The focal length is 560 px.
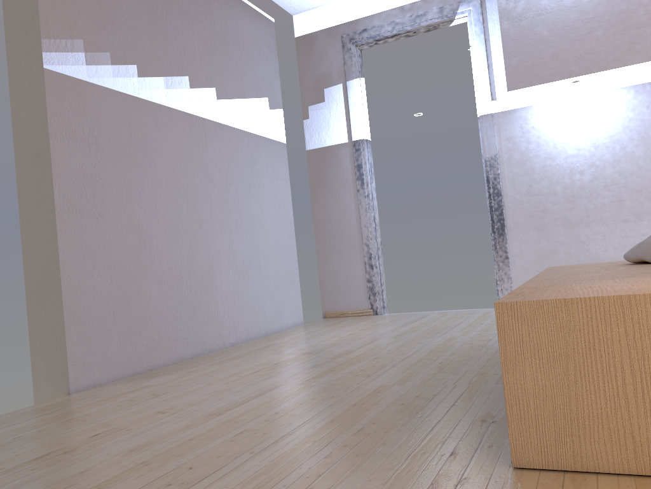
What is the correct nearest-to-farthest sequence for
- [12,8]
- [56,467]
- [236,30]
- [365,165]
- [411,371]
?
[56,467]
[411,371]
[12,8]
[236,30]
[365,165]

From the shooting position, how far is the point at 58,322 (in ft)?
7.40

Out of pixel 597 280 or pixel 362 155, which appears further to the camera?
pixel 362 155

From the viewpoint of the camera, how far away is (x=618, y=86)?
3.48 m

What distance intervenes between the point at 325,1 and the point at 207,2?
47.0 inches

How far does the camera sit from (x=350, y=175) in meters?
4.24

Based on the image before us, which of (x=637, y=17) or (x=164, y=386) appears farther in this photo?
(x=637, y=17)

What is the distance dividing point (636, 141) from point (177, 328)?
9.53 ft

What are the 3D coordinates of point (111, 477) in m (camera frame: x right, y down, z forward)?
(-0.46, 0.50, 1.21)

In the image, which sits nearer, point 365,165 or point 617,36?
point 617,36

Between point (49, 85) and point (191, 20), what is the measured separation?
1.16 metres

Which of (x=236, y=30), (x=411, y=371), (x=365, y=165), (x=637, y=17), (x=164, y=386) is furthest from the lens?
(x=365, y=165)

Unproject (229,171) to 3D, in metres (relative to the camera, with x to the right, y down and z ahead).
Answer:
(-0.58, -0.44, 3.40)

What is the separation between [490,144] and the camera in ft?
12.5

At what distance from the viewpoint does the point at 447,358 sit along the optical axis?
2.19 metres

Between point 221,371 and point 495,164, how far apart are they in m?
2.36

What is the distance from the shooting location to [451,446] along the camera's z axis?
1.19 metres

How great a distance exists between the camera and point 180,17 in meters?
3.12

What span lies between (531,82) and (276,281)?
2.04 m

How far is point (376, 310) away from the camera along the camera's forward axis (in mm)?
4154

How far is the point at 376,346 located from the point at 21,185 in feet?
5.59

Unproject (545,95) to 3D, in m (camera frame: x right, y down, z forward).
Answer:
(1.42, -0.97, 3.65)

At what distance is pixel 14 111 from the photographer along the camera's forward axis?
235 cm
